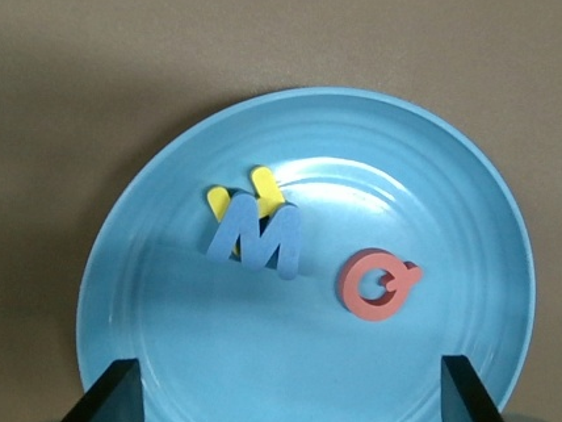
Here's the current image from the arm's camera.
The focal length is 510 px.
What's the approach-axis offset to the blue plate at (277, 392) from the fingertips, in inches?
2.5 inches.
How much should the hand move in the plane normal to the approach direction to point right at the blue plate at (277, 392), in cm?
Move 1.1 centimetres to the left and 4.7 centimetres down.
